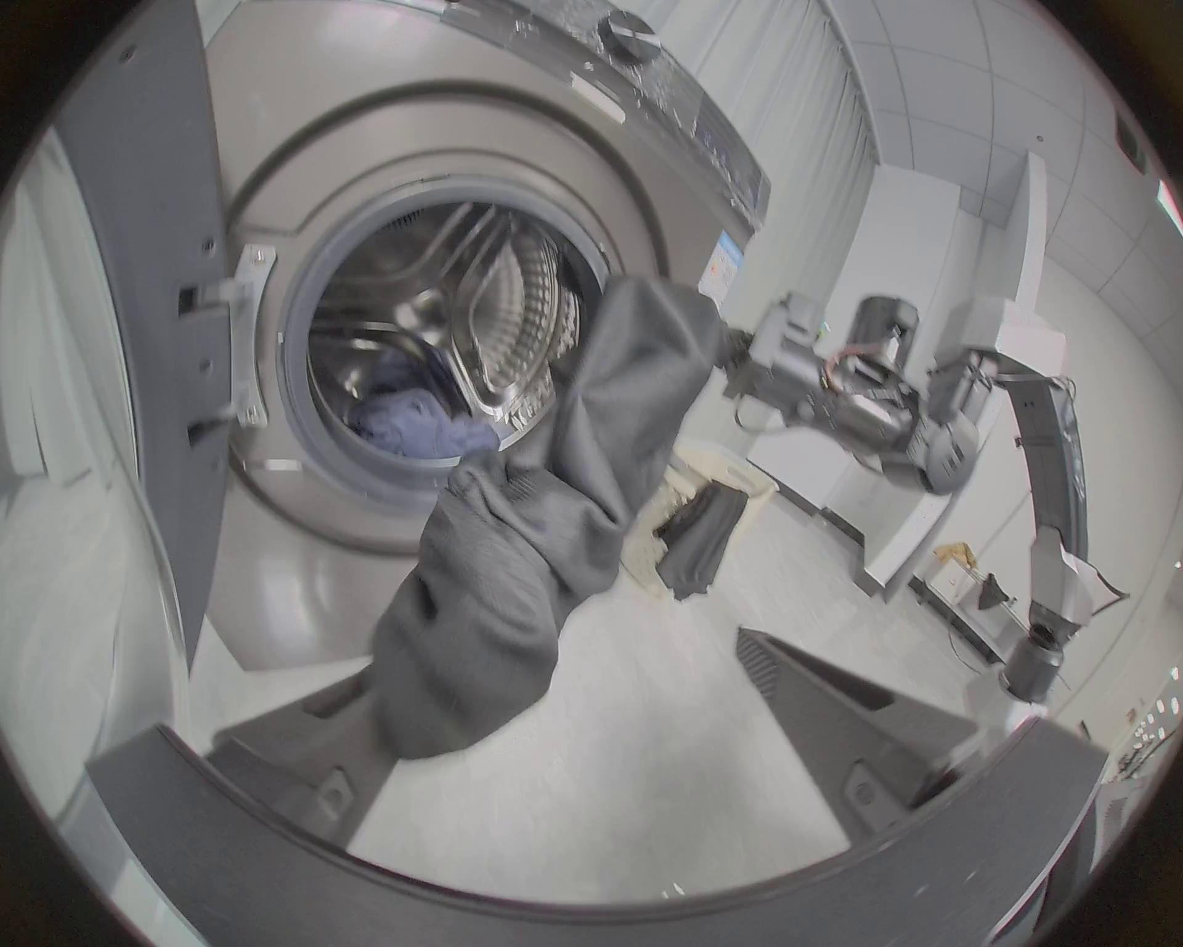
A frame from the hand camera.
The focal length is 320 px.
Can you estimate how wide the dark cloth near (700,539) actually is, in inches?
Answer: It measures about 5.8 in.
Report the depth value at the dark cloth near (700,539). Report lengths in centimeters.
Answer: The camera is 62.9 cm from the dark cloth near (700,539).
